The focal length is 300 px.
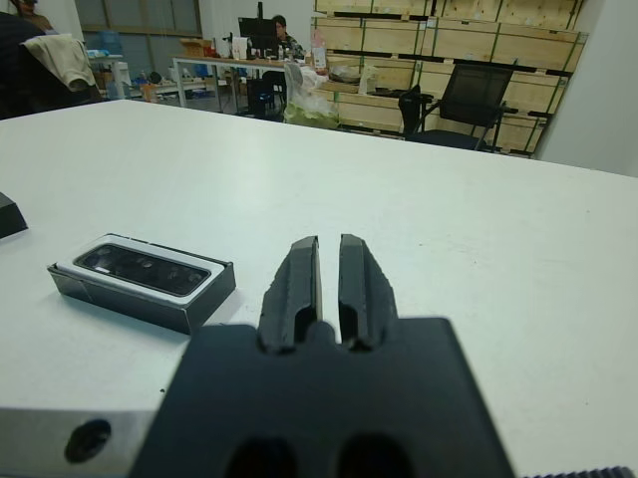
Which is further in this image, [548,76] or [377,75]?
[377,75]

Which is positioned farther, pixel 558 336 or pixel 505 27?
pixel 505 27

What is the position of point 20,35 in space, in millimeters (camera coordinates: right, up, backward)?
(-1490, 1062, -1311)

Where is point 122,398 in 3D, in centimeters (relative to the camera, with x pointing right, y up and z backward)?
(-10.1, -7.0, -14.3)

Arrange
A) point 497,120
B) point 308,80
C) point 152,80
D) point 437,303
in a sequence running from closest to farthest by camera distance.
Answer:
point 437,303 < point 497,120 < point 308,80 < point 152,80

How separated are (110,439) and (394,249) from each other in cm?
22.7

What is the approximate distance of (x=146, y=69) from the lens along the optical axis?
3.801 metres

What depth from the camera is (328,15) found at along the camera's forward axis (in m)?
2.624

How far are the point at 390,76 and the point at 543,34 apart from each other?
111.8 cm

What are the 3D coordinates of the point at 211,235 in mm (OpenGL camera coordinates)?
(-108, 18, -271)

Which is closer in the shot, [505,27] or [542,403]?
[542,403]

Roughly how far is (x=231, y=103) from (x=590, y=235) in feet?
13.768

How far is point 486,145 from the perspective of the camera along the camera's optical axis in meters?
2.175

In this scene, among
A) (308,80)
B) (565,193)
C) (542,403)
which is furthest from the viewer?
(308,80)

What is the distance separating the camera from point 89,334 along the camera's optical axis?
0.564 ft

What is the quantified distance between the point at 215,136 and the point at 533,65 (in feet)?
8.381

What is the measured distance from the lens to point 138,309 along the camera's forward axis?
7.02 inches

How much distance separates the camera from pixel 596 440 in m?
0.139

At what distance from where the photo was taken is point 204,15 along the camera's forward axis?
393.1 cm

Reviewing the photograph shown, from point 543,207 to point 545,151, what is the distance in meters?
2.333

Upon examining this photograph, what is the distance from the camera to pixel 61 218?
0.913ft

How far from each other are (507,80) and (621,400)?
2424mm

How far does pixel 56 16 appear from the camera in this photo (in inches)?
105.80
